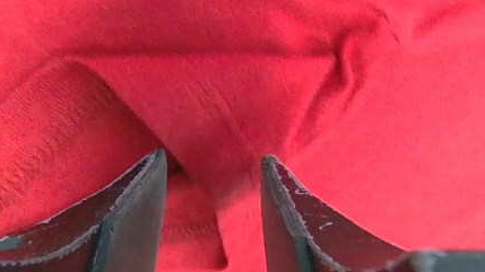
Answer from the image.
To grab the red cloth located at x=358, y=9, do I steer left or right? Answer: Right, no doubt.
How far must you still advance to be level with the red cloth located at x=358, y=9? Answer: Close to 0.064 metres.
